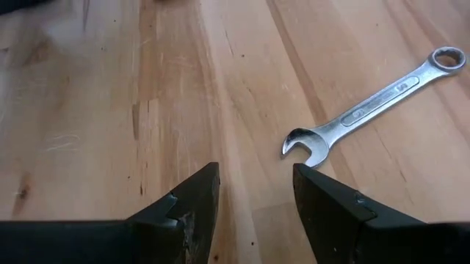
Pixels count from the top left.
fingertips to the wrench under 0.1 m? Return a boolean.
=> true
